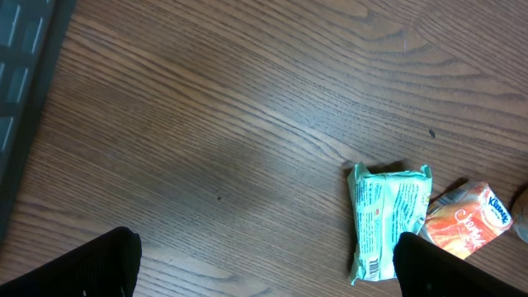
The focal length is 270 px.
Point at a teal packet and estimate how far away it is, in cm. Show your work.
Pixel: (389, 195)
Edge pixels: (354, 223), (424, 221)
Size in pixels = sqrt((424 - 354)**2 + (223 - 221)**2) = 70 px
True size ~ 6.6 cm
Depth = focal length * true size / size in pixels = 270 * 6.6 / 70 = 25.5 cm
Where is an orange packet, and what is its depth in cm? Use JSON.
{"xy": [468, 219], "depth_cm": 24.9}
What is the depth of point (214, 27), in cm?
23.7
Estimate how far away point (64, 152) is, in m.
0.24
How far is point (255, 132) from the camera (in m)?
0.25
